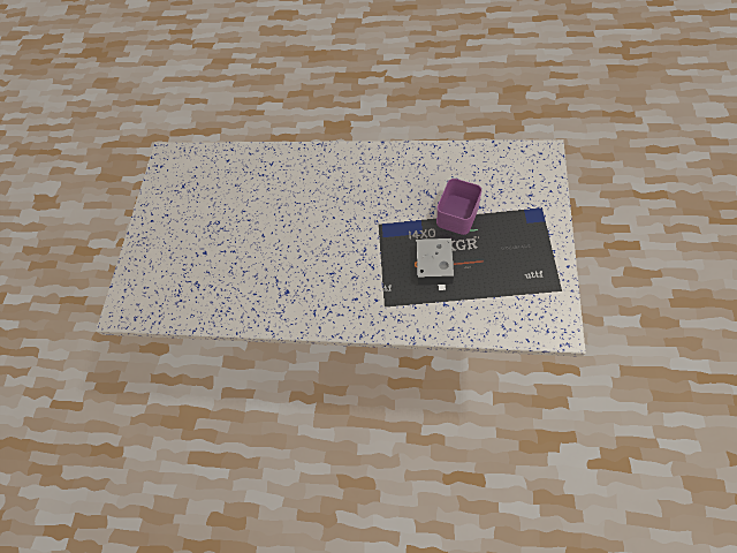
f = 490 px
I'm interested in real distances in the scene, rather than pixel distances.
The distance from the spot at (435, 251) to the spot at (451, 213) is 13.6 centimeters.
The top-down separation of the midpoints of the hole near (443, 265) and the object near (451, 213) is 15.9 centimeters.
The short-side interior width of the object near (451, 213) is 7.6 centimeters.
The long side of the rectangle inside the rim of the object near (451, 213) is 9.3 centimeters.
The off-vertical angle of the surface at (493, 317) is 90°.
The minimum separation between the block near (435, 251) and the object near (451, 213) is 4.1 centimeters.
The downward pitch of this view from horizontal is 65°.
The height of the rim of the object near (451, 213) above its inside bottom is 6.5 centimeters.
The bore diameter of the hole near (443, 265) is 2.1 centimeters.
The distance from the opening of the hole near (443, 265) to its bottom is 1.5 centimeters.
